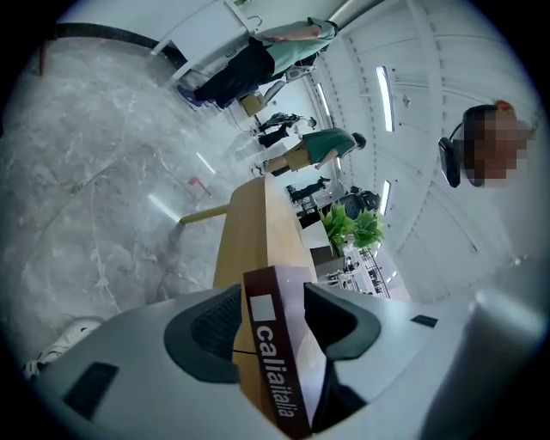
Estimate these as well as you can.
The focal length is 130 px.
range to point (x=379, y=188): 3.36 metres
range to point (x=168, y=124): 0.55 metres
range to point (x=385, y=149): 2.34 metres
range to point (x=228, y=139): 1.33 metres
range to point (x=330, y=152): 1.47 metres
